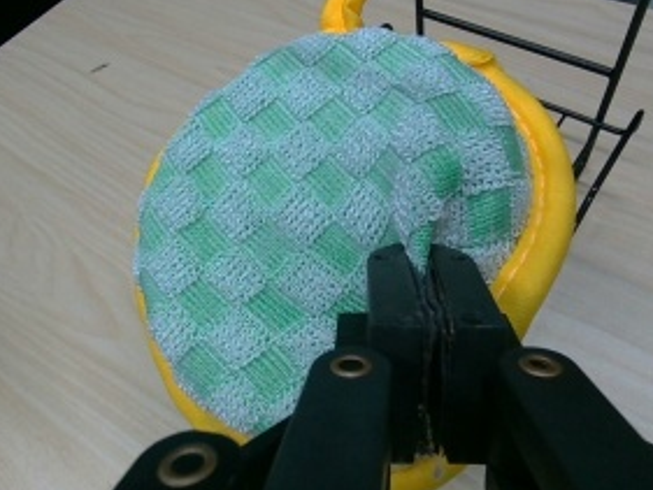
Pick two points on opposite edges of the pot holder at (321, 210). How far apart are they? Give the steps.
Actual span ≈ 12.4 cm
Edge pixels: (136, 269), (545, 111)
Span in the image = √((545 − 136)² + (269 − 111)²) = 438 px
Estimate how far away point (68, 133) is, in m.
0.36
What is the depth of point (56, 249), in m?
0.31
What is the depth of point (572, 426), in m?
0.06
